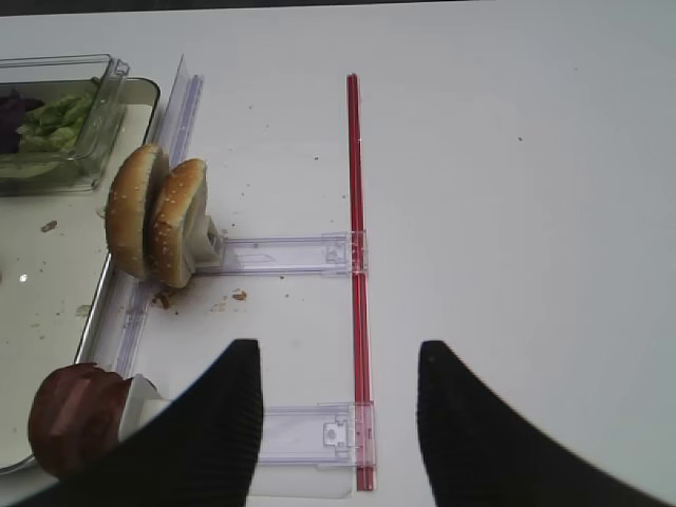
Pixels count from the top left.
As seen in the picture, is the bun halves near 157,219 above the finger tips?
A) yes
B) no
A) yes
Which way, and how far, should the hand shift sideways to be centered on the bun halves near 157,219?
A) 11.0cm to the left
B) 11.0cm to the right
A) 11.0cm to the left
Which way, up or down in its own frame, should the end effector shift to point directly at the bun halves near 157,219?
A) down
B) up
A) down
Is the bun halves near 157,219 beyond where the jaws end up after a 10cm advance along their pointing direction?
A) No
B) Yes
B) Yes
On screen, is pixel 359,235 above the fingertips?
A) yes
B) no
A) yes
